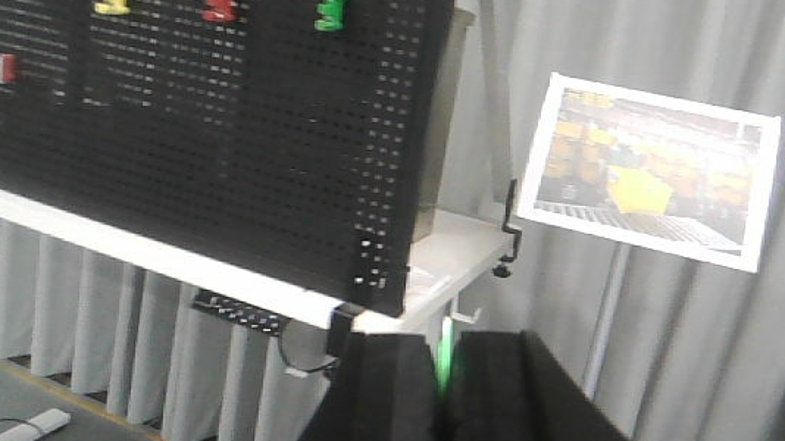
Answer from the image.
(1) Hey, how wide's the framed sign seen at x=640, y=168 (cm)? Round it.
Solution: 20 centimetres
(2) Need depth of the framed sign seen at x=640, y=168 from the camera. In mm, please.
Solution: 925 millimetres
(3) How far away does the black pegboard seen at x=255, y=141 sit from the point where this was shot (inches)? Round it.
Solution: 34 inches
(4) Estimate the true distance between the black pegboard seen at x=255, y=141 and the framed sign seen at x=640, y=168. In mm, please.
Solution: 479 millimetres
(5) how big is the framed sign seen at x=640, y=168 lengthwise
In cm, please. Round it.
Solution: 29 centimetres
